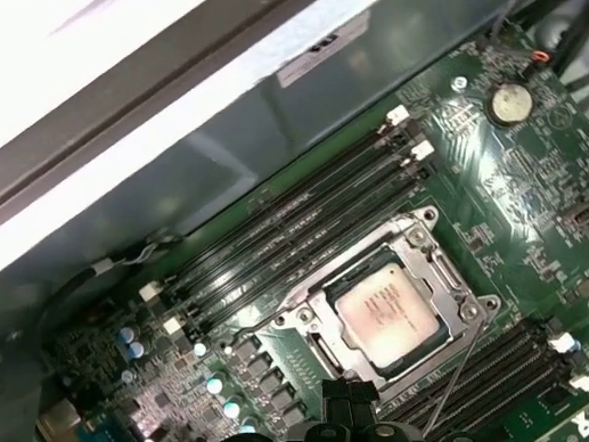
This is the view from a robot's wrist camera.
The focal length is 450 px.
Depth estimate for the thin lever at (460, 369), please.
approximately 22.3 cm
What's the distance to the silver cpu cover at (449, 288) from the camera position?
approximately 22.2 cm
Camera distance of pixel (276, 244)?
approximately 23.3 cm
